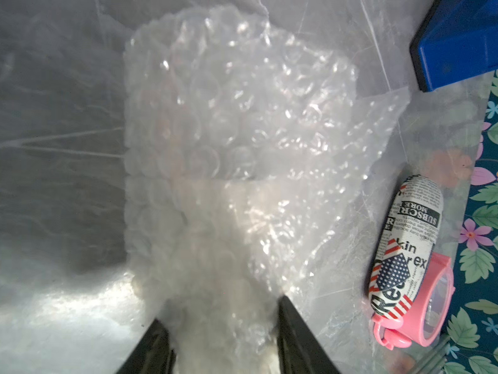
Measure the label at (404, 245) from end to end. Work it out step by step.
Actual size ≈ 15.3 cm
Edge pixels: (382, 315), (427, 178)
Size in the image = √((427 - 382)² + (315 - 178)²) = 144 px
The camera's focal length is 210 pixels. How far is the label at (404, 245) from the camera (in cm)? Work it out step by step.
Distance from the camera = focal length · actual size / size in the image = 210 · 15.3 / 144 = 22.3 cm
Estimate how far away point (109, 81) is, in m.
0.091
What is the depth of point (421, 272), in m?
0.222
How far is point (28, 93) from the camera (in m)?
0.080
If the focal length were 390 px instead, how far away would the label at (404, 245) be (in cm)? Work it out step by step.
Distance from the camera = focal length · actual size / size in the image = 390 · 15.3 / 144 = 41.4 cm
